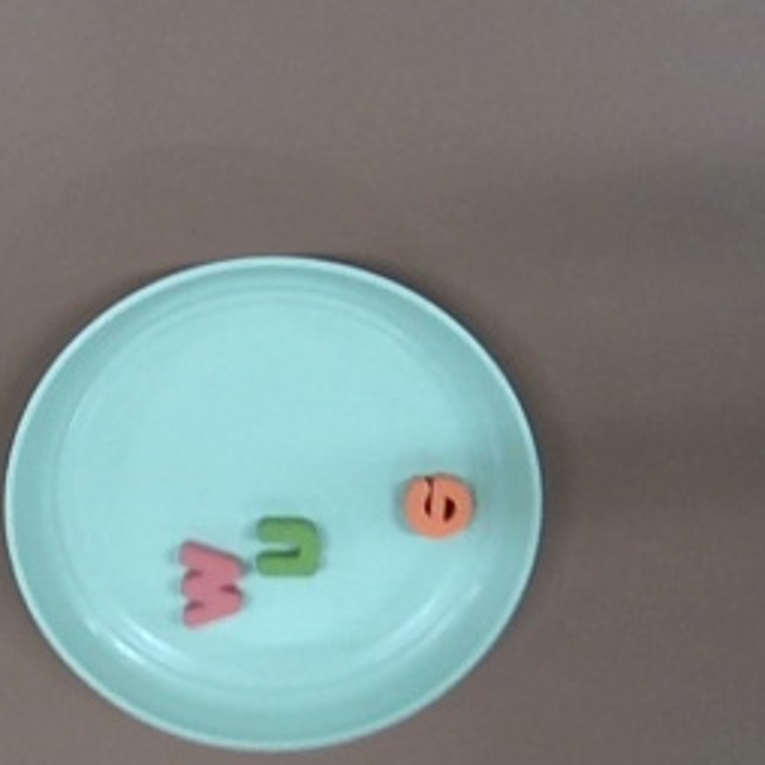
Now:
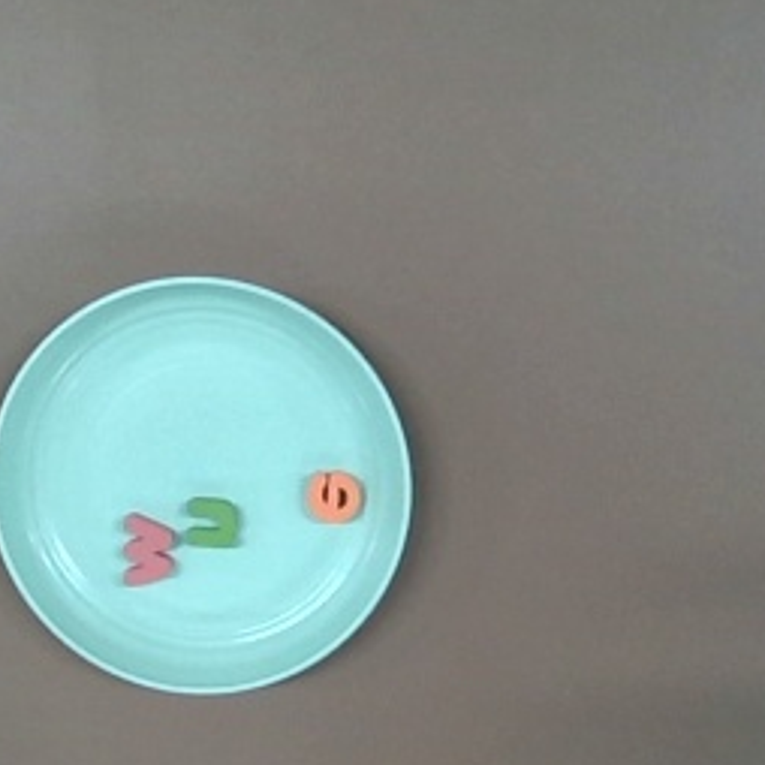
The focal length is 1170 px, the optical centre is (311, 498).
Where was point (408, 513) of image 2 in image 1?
[537, 519]
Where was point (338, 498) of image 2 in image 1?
[444, 507]
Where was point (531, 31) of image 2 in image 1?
out of view
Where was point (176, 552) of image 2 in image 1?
[244, 584]
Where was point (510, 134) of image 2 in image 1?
[661, 28]
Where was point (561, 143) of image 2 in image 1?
[728, 37]
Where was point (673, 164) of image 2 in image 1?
out of view
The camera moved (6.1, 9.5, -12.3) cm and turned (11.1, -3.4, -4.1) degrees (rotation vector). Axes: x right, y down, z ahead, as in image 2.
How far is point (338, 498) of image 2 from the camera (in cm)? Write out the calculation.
In image 1: (444, 507)
Lens distortion: small
Without the rotation = (444, 507) rotated by (-11.1, 3.4, 4.1) degrees = (509, 750)
Parallax in y = 750 − 498 = 252 px
Pixels from centre = 750 − 498 = 252 px
Depth = (focal length × move down − pixels from centre × move ahead) / parallax = (1170 × 9.5 − 252 × (-12.3)) / 252 = (11115 − (-3099.6)) / 252 = 14214.6 / 252 = 56.4 cm
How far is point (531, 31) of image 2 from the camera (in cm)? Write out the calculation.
In image 1: out of view, so can't triangulate
Depth ≈ 52.7 cm
